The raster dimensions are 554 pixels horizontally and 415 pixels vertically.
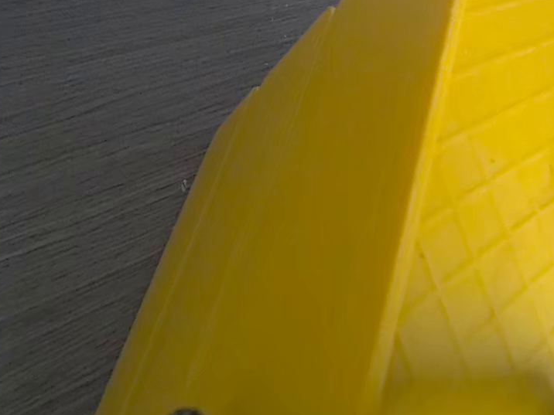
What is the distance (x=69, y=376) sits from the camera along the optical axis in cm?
26.7

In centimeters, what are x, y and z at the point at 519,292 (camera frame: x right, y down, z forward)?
(4.3, 1.4, 8.8)

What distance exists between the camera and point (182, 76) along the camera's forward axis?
30.9cm

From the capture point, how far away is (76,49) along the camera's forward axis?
0.291m

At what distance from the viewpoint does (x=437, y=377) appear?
77 mm

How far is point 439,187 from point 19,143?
0.241 meters

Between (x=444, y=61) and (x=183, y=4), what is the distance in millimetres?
263

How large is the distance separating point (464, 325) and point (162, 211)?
0.228 meters

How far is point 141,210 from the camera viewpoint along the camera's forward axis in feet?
0.948

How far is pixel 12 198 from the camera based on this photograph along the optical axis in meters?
0.271

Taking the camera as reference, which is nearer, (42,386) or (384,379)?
(384,379)

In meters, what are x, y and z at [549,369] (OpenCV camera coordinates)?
(0.048, 0.027, 0.087)

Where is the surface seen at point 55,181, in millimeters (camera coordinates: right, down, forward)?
(-102, -14, 278)

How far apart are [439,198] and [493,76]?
1.20 inches

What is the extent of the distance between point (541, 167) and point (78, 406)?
23.5 centimetres

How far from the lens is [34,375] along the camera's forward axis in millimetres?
263

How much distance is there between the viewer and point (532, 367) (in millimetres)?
85

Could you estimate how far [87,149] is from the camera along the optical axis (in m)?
0.286

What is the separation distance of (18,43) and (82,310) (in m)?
0.127
